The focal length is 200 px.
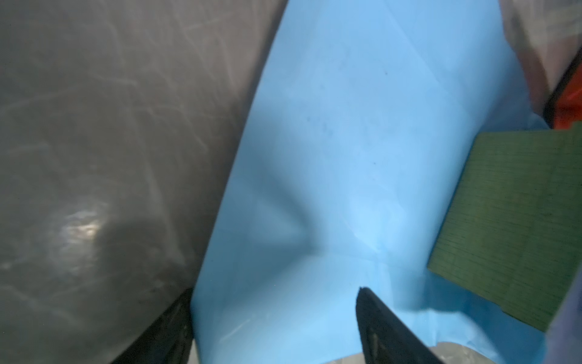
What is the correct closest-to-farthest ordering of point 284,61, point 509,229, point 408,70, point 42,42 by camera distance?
point 42,42 < point 284,61 < point 408,70 < point 509,229

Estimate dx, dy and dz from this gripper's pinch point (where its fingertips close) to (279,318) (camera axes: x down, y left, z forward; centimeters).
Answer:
(2.0, -0.1, 2.0)

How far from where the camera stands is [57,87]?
6.4cm

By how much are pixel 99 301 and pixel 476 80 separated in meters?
0.259

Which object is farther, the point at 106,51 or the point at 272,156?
the point at 272,156

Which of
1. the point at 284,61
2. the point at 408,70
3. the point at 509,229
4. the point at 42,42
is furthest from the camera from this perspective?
the point at 509,229

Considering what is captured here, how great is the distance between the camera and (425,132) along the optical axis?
13.6cm

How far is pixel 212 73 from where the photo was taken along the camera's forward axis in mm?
82

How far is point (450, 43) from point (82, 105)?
0.195 metres

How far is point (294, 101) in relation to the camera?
0.094m

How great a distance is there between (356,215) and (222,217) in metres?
0.078

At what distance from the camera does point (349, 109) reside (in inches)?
4.13

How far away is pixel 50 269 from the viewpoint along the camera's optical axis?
2.78 inches

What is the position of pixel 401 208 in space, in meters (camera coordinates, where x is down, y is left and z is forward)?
(0.016, -0.084, 0.139)

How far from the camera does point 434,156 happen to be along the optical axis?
0.148 metres

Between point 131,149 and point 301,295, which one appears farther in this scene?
point 301,295

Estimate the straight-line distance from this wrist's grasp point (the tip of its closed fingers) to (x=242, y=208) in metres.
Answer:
0.043

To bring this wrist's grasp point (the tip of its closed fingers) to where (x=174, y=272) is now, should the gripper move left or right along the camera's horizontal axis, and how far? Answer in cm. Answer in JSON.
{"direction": "left", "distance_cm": 4.5}

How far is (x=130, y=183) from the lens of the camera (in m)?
0.077

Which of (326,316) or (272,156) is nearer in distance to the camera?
(272,156)

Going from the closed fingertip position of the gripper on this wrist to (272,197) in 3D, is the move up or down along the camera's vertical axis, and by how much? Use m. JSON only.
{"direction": "up", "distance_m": 0.044}

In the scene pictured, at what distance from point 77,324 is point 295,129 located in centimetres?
11.4

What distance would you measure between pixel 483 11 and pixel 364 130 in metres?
0.130

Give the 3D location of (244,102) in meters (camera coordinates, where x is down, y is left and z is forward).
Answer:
(-0.033, 0.015, 0.088)

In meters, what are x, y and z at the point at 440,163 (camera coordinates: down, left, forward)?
(-0.014, -0.122, 0.154)

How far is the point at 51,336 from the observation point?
74mm

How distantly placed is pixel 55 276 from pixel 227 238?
0.198 feet
